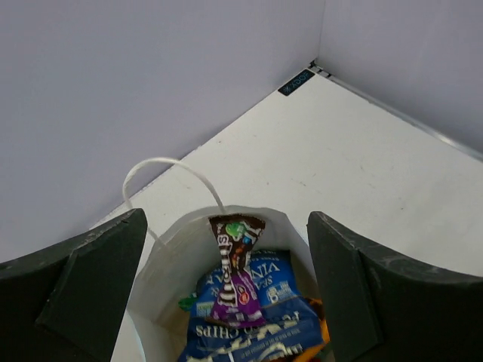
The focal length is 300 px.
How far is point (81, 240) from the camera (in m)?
0.101
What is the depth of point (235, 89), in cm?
65.8
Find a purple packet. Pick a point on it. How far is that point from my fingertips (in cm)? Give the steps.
Where the fingertips would meet: at (225, 217), depth ≈ 14.9 cm
Purple packet: at (237, 231), depth ≈ 30.6 cm
Forward = object depth - fingertip depth = 30.6 - 14.9 = 15.7 cm
Right of the fingertips ≈ 0.7 cm
Down from the fingertips ≈ 3.3 cm
Distance = sqrt(forward^2 + right^2 + down^2) = sqrt(15.7^2 + 0.7^2 + 3.3^2) = 16.1 cm
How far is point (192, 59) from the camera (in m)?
0.531
